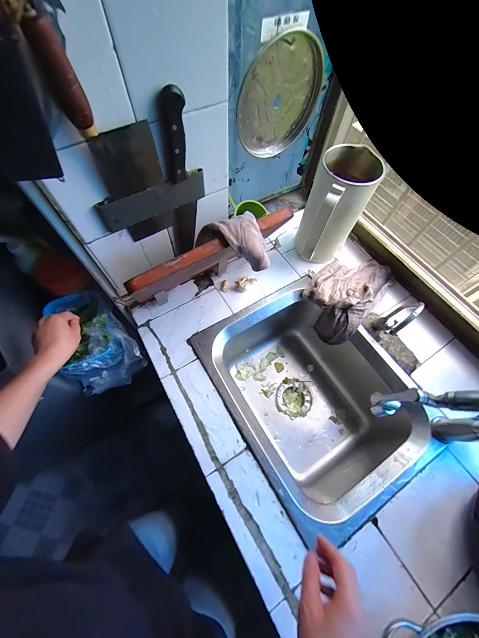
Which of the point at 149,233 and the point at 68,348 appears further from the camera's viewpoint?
the point at 149,233

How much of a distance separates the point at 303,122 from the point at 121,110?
47.8cm

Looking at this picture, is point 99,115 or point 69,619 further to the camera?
point 99,115

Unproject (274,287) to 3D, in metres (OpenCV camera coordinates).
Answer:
(0.095, -0.084, 0.681)

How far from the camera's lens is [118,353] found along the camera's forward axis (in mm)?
632

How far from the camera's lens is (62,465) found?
3.251 ft

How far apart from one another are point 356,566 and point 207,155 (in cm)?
76.7

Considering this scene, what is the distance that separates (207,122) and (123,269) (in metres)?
0.33

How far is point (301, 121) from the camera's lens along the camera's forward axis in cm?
63.1

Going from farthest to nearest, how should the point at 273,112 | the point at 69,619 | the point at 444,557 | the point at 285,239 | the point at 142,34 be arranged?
the point at 285,239 > the point at 273,112 > the point at 444,557 > the point at 142,34 > the point at 69,619

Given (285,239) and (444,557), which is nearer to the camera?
(444,557)

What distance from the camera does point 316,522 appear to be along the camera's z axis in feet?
1.51

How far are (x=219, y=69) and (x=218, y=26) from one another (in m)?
0.04

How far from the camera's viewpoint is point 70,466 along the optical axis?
39.51 inches

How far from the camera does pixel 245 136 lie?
591mm

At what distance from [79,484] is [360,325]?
1204 mm

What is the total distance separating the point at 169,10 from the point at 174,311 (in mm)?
500

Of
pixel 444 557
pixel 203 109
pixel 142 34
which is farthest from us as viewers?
pixel 444 557

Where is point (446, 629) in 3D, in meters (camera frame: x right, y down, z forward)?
(0.302, 0.455, 0.367)

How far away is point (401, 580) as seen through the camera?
0.43m

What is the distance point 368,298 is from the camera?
2.116 ft

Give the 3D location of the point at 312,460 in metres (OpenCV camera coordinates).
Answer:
(0.201, 0.389, 0.689)

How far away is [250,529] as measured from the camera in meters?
0.46
